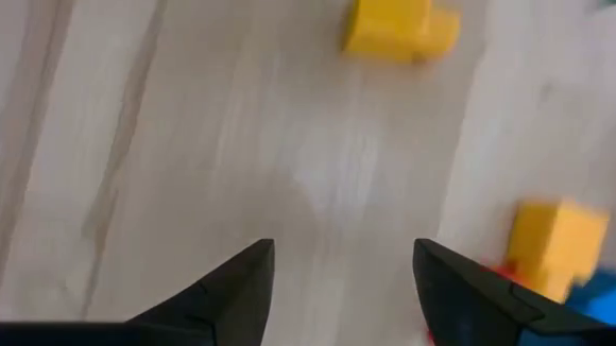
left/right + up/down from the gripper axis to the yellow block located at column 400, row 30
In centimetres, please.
3.6cm right, 7.3cm up
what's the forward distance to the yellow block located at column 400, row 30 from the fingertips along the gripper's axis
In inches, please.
around 4.1in
